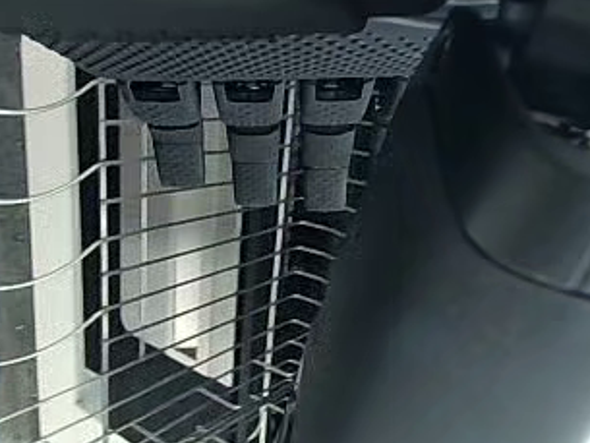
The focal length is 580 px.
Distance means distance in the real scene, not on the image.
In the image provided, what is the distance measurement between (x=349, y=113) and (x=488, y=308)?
83 millimetres

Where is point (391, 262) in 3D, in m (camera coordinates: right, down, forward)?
(0.013, 0.005, 0.077)

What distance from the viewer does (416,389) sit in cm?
8.2

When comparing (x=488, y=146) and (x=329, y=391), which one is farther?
(x=329, y=391)

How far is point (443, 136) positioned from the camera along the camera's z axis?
6.8 cm

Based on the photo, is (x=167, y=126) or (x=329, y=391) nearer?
(x=329, y=391)

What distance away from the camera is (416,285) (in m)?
0.075

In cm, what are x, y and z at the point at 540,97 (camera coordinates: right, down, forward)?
(2.7, -1.4, 6.4)

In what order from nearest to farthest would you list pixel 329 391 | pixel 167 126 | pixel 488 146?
pixel 488 146
pixel 329 391
pixel 167 126

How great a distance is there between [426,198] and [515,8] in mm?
23

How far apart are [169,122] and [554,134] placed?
0.100m

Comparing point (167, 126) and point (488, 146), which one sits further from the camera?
point (167, 126)

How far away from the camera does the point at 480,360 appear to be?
0.078 metres

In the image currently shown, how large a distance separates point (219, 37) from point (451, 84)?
0.030 meters

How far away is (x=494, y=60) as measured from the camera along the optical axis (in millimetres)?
63

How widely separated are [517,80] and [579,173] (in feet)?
0.039

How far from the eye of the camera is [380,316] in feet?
0.263

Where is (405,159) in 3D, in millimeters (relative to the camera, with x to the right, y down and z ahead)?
(14, -8, 73)

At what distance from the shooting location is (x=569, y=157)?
61 mm

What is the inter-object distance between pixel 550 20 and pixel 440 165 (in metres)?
0.019

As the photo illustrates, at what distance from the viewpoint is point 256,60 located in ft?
0.362

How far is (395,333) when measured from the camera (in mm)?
79

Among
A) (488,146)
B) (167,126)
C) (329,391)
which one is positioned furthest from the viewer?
(167,126)
